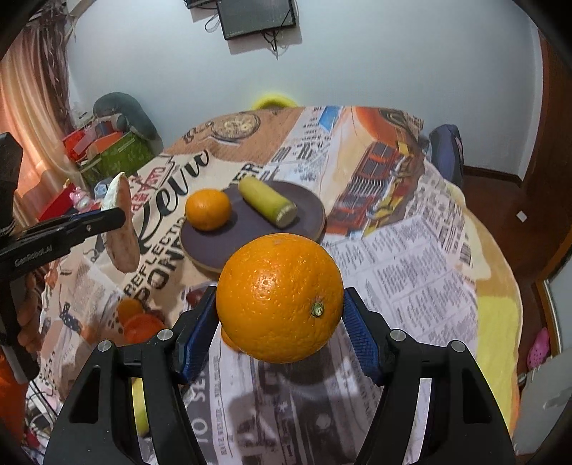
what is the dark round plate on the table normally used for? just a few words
holding or serving food
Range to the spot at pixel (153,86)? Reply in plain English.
About 107.1cm from the camera.
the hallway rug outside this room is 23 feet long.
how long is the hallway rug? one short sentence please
the hallway rug is 23 feet long.
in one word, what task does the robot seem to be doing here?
sorting
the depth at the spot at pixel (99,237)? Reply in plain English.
Somewhere near 32.7cm.
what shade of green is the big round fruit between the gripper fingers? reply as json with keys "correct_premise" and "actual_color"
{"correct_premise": false, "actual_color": "orange"}
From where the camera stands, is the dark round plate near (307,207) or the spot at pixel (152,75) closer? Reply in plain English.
The dark round plate near (307,207) is closest.
